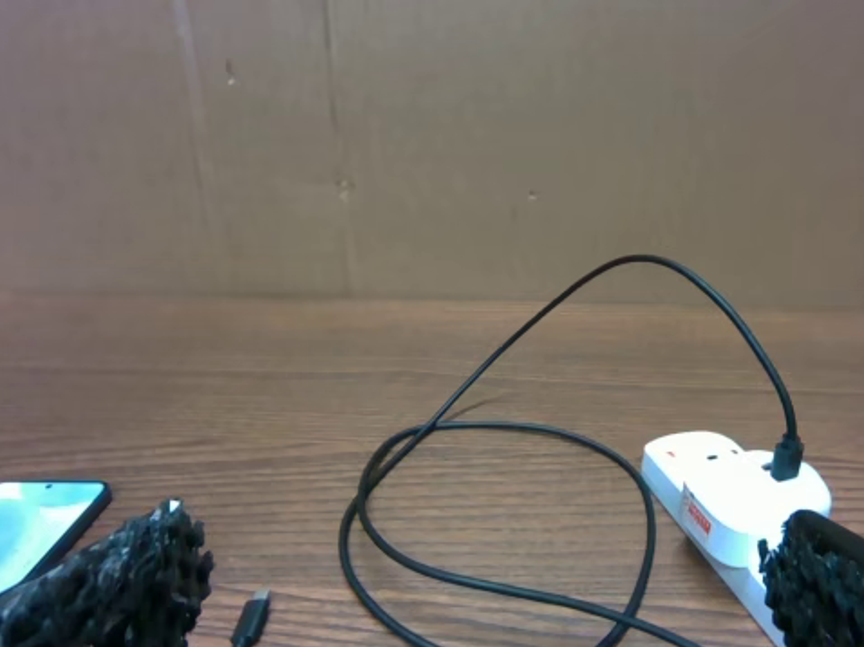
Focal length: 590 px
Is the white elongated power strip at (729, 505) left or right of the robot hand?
Going by the photo, right.

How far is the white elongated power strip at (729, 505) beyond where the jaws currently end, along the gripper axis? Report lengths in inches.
The white elongated power strip at (729, 505): 5.9in.

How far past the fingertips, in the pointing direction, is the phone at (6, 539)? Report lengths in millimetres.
About 166mm.

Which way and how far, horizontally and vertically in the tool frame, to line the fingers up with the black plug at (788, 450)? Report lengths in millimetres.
It's 141mm to the right and 104mm down in the gripper's frame.

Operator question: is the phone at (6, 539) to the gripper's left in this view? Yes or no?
Yes

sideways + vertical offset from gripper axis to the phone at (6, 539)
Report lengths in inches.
To line the gripper up with the phone at (6, 539) in its own frame, it should move 10.6in to the left and 6.6in down.

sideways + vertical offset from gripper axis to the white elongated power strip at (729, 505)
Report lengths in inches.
Move 4.4in to the right and 5.0in down.

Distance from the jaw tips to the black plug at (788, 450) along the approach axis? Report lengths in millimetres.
Something like 163mm.

